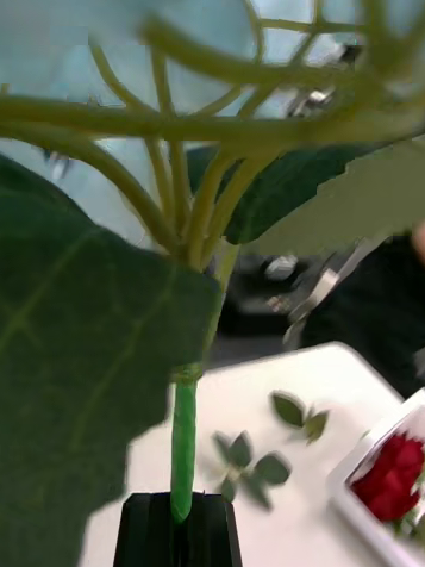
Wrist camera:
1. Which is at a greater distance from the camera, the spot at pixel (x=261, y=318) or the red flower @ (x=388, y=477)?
spot at pixel (x=261, y=318)
